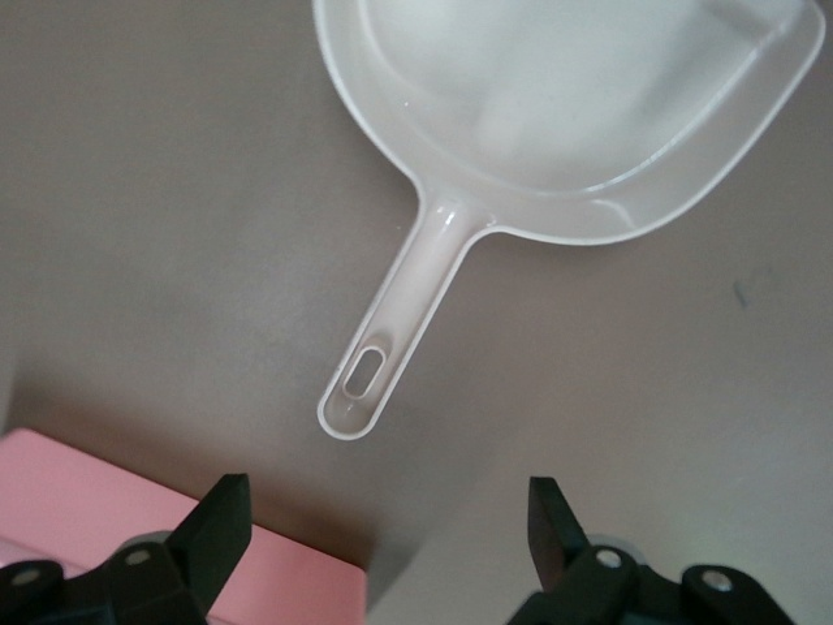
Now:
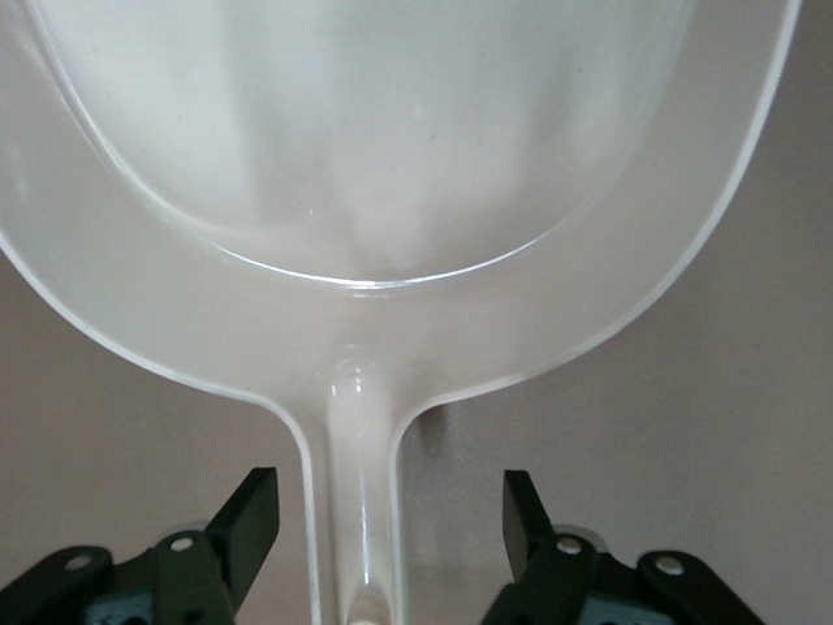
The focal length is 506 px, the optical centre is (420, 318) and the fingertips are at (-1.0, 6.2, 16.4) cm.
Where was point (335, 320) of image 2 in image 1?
[442, 168]
